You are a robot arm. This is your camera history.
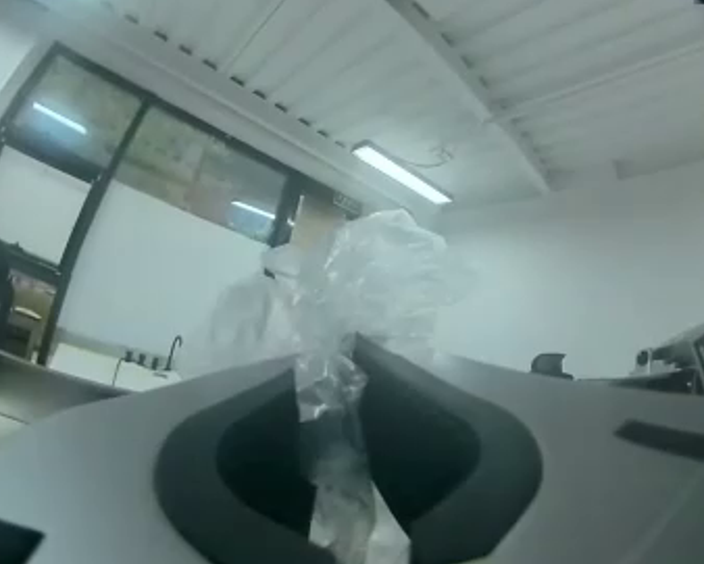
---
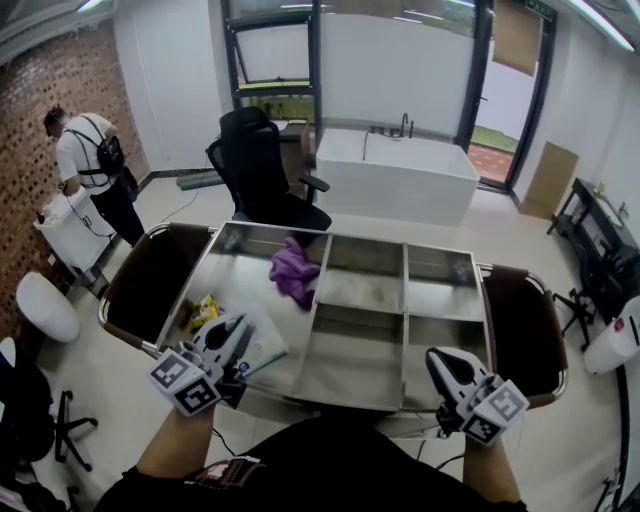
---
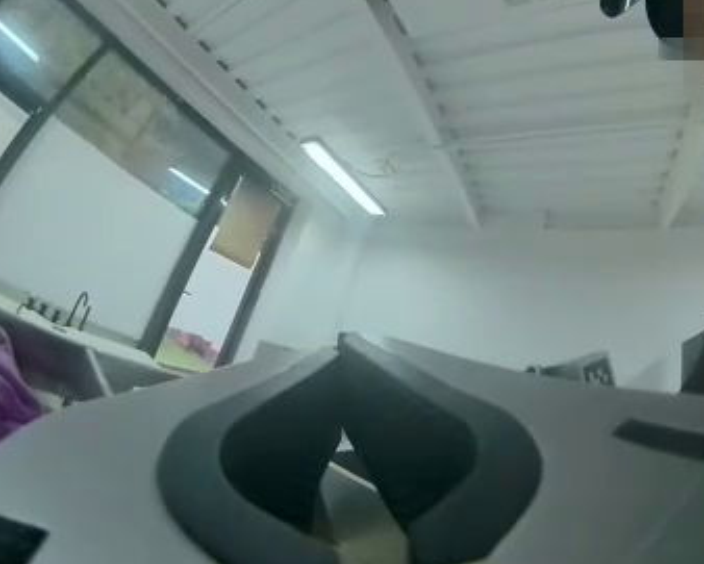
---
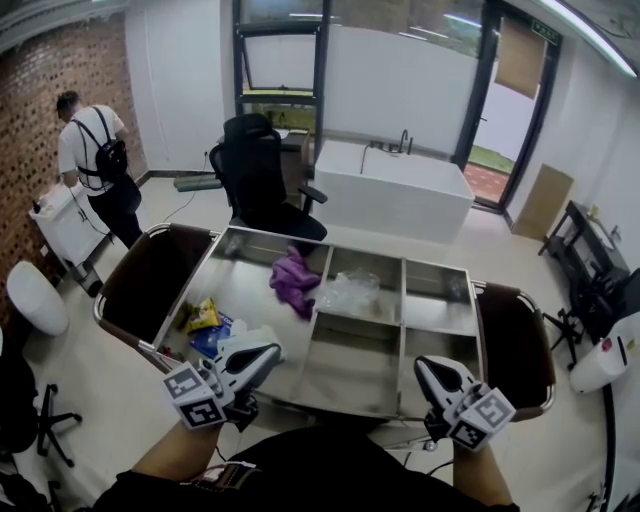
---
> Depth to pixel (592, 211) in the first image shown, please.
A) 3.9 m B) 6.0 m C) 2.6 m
C
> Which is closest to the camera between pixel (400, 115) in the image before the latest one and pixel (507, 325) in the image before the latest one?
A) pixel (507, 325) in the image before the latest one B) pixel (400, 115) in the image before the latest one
B
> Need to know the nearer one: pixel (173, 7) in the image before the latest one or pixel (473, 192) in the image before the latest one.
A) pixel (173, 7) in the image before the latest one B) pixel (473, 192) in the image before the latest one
A
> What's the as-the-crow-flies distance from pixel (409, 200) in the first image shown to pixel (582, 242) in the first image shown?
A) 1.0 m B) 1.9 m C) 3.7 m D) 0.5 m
B
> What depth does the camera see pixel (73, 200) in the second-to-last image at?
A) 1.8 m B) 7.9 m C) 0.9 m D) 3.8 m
A
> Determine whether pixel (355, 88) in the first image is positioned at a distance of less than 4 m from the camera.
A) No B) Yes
B
